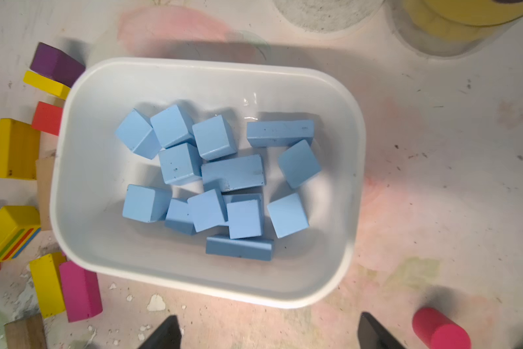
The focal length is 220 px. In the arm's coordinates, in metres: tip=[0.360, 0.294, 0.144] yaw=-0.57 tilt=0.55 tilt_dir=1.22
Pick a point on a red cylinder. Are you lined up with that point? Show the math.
Red cylinder: pixel (441, 335)
Spot straight below the gripper: (282, 259)
Gap right in the picture ~ 0.131 m
Gap up in the picture ~ -0.047 m
Picture right, in the arm's axes = (cos(yaw), sin(yaw)) = (cos(-0.57), sin(-0.57)) = (0.842, -0.540)
Picture up, in the arm's axes = (-sin(yaw), cos(yaw)) = (0.540, 0.842)
Move = gap right * picture right + gap up * picture up = 0.131 * (0.842, -0.540) + (-0.047) * (0.540, 0.842) = (0.085, -0.110) m
Target = tip + move = (0.360, 0.294) + (0.085, -0.110) = (0.445, 0.184) m
Distance to move = sqrt(0.085**2 + (-0.110)**2) = 0.139 m
Lined up (within 0.02 m)? 0.139 >= 0.02, so no
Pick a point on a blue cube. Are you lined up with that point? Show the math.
Blue cube: pixel (134, 132)
Spot straight below the gripper: (282, 259)
Gap right in the picture ~ -0.143 m
Gap up in the picture ~ 0.116 m
Picture right, in the arm's axes = (cos(yaw), sin(yaw)) = (cos(-0.57), sin(-0.57)) = (0.842, -0.540)
Picture up, in the arm's axes = (-sin(yaw), cos(yaw)) = (0.540, 0.842)
Move = gap right * picture right + gap up * picture up = -0.143 * (0.842, -0.540) + 0.116 * (0.540, 0.842) = (-0.058, 0.175) m
Target = tip + move = (0.360, 0.294) + (-0.058, 0.175) = (0.302, 0.469) m
Distance to move = sqrt((-0.058)**2 + 0.175**2) = 0.184 m
Lined up (within 0.02 m)? 0.184 >= 0.02, so no
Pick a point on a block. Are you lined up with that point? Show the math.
Block: pixel (18, 137)
Spot straight below the gripper: (282, 259)
Gap right in the picture ~ -0.289 m
Gap up in the picture ~ 0.119 m
Picture right, in the arm's axes = (cos(yaw), sin(yaw)) = (cos(-0.57), sin(-0.57)) = (0.842, -0.540)
Picture up, in the arm's axes = (-sin(yaw), cos(yaw)) = (0.540, 0.842)
Move = gap right * picture right + gap up * picture up = -0.289 * (0.842, -0.540) + 0.119 * (0.540, 0.842) = (-0.179, 0.256) m
Target = tip + move = (0.360, 0.294) + (-0.179, 0.256) = (0.181, 0.550) m
Distance to move = sqrt((-0.179)**2 + 0.256**2) = 0.312 m
Lined up (within 0.02 m)? 0.312 >= 0.02, so no
